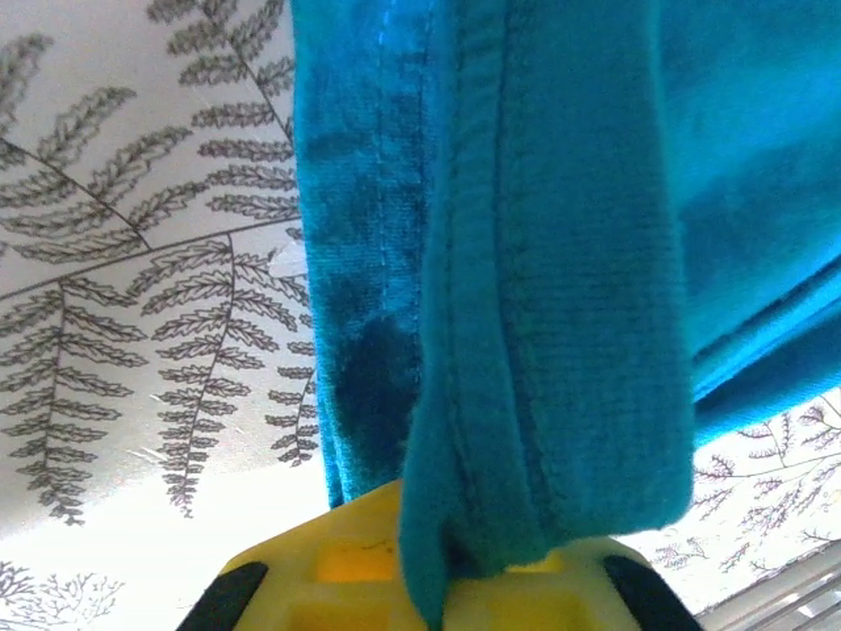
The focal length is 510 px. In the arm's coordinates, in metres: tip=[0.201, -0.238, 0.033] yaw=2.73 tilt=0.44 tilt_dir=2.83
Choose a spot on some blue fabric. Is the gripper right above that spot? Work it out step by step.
Blue fabric: at (570, 204)
Going straight down, the gripper lands at: (394, 442)
Offset right in the picture ≈ 0.007 m
Offset up in the picture ≈ 0.057 m
Picture right, in the arm's axes = (cos(yaw), sin(yaw)) = (cos(2.73), sin(2.73)) = (-0.916, 0.400)
Picture up, in the arm's axes = (-sin(yaw), cos(yaw)) = (-0.400, -0.916)
Move = offset right × picture right + offset up × picture up = 0.007 × (-0.916, 0.400) + 0.057 × (-0.400, -0.916) = (-0.029, -0.049) m
Goal = tip + move = (0.201, -0.238) + (-0.029, -0.049) = (0.172, -0.287) m
Length of the move = √((-0.029)² + (-0.049)²) = 0.057 m
Lined up (within 0.02 m)? 0.057 ≥ 0.02, so no
